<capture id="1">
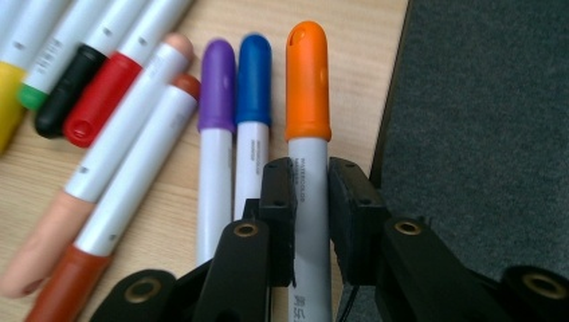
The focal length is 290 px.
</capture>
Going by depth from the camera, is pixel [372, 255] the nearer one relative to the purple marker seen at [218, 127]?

Yes

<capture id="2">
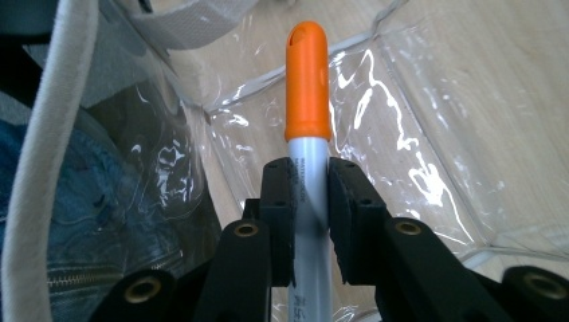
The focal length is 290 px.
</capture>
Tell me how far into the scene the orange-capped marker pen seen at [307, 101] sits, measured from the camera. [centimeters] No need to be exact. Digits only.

12

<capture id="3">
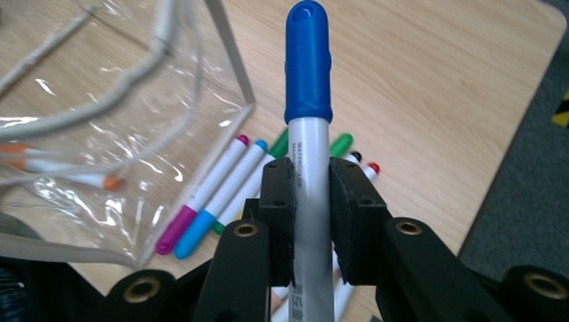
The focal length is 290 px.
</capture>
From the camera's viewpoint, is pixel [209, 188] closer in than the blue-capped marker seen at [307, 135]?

No

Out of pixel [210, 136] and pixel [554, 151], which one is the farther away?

pixel [554, 151]

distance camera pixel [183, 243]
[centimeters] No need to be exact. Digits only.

26

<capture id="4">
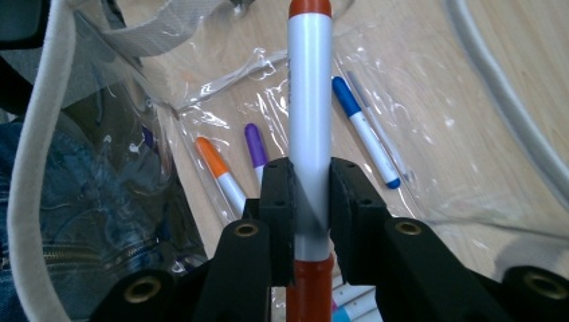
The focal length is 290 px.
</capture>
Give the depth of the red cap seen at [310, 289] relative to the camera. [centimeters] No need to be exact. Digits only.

11

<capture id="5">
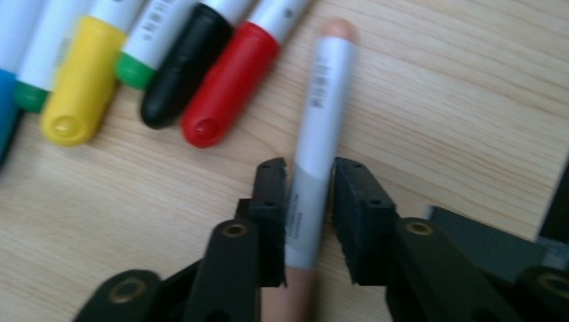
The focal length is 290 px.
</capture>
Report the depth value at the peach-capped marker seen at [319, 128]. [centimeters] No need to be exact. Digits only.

10

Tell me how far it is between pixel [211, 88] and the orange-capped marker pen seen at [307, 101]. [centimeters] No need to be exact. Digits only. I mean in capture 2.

20

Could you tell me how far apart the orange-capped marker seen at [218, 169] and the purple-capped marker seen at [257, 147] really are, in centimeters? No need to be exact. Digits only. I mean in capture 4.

5

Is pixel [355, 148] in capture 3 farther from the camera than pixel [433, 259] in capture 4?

Yes

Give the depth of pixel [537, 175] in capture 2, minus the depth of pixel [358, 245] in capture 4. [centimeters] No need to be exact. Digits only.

20

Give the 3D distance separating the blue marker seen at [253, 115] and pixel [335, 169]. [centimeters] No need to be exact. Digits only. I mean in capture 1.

6

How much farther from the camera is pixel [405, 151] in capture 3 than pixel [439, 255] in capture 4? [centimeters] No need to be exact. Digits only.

25

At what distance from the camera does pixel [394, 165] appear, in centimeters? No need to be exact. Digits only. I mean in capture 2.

28

